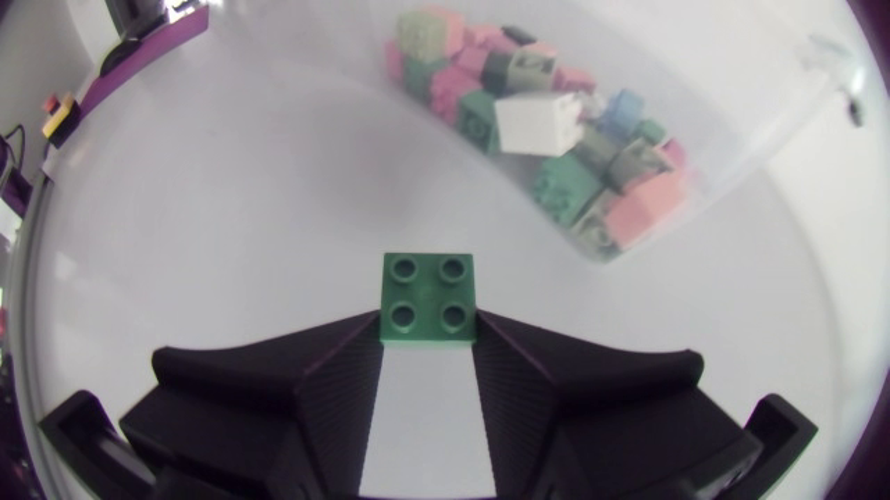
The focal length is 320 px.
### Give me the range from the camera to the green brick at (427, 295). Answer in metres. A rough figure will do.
Approximately 0.10 m

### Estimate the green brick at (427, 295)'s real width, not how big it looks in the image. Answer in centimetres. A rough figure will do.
Approximately 3 cm

